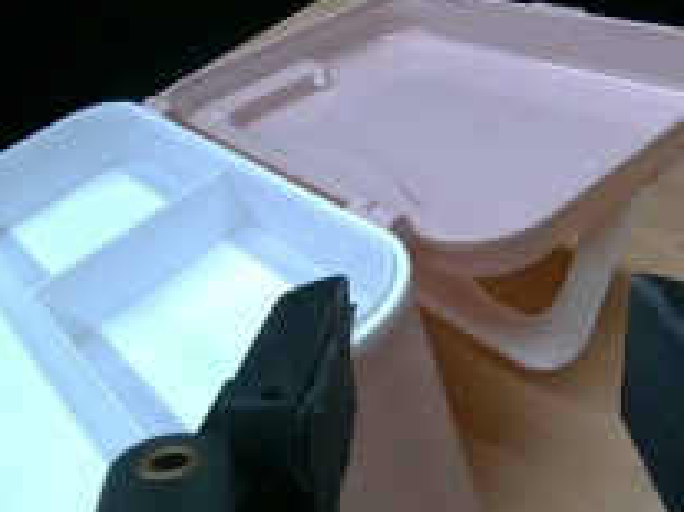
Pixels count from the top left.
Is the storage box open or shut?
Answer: The box is open, with its top swung back.
Give me the direct distance from the spot at pixel (401,28) to the spot at (14,361). (in millimetres) Return JSON.
Answer: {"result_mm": 254}
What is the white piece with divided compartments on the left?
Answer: It is a white plastic compartment tray sitting in the top of a box.
Does the camera see the spot at (14,361) at a greater distance than the spot at pixel (480,14)? Return JSON.
Answer: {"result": false}
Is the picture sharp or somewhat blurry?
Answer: Somewhat blurry and low-resolution
